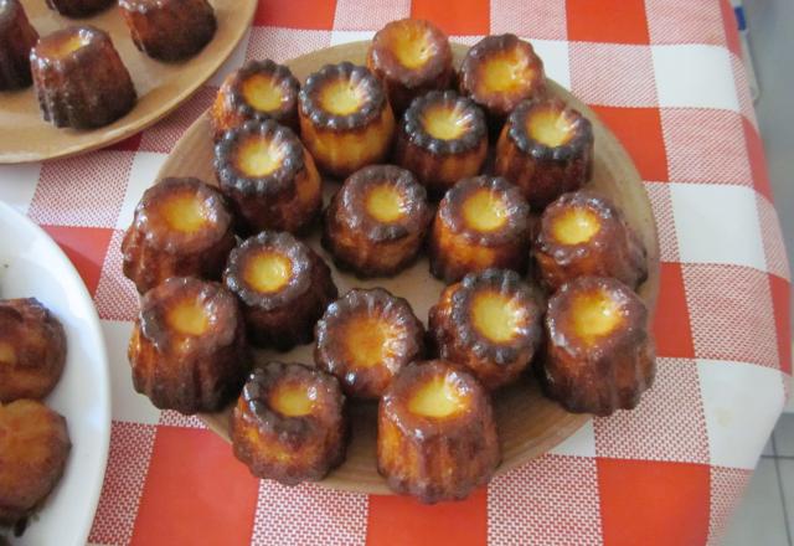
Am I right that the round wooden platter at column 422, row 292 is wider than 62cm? no
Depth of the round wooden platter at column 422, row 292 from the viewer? 62cm
